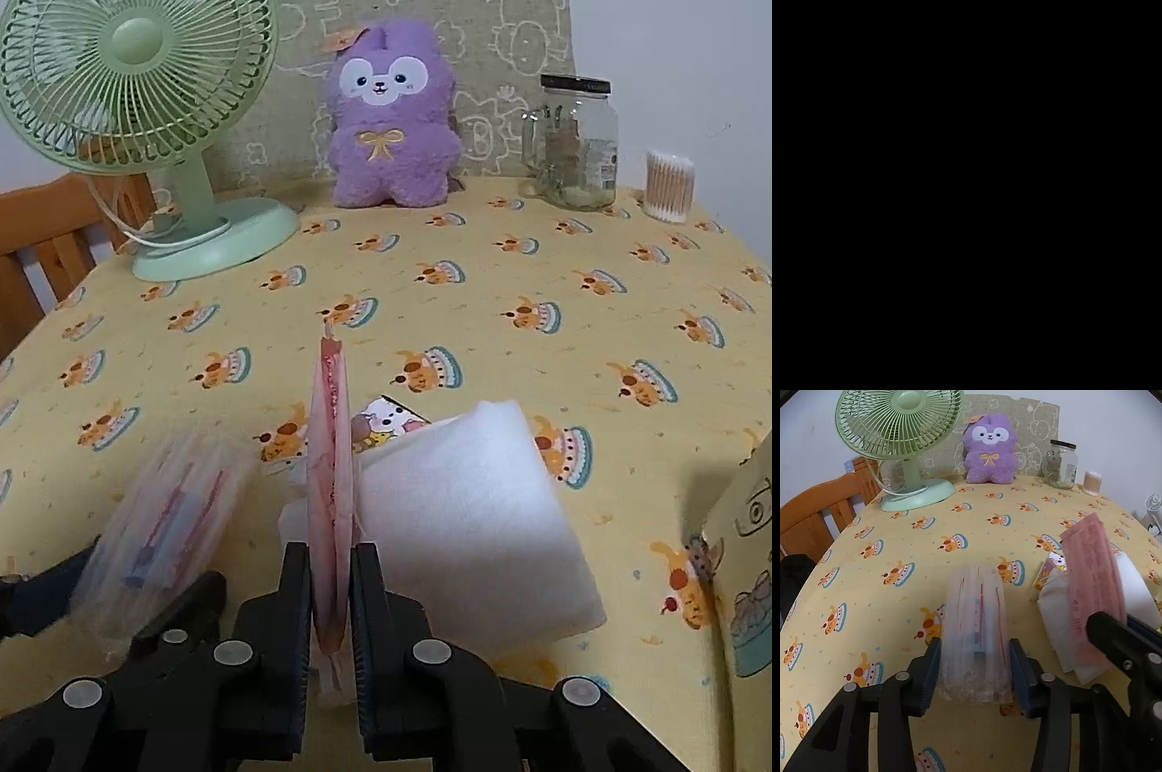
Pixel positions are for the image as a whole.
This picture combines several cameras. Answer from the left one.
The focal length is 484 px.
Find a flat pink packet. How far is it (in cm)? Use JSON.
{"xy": [332, 479], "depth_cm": 11.7}
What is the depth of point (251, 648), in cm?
7.8
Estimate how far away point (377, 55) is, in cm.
37.5
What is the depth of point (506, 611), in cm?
12.2
